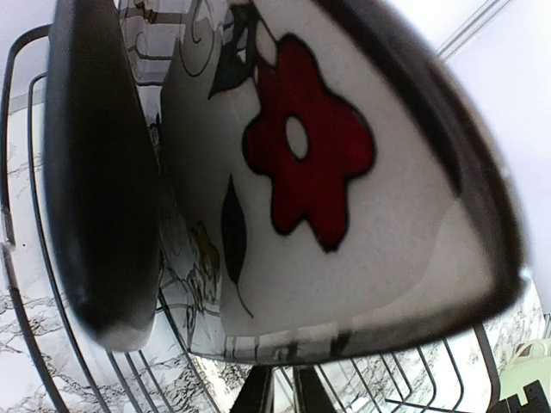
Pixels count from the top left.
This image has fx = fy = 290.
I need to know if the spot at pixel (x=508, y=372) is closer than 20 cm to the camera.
No.

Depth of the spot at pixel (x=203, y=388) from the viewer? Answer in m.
0.194 m.

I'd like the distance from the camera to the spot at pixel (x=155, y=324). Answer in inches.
7.8 in.

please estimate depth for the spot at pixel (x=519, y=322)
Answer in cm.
41.9 cm.

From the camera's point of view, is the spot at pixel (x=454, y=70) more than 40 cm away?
Yes.

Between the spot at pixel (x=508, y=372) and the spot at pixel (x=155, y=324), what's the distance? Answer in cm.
54.3 cm.

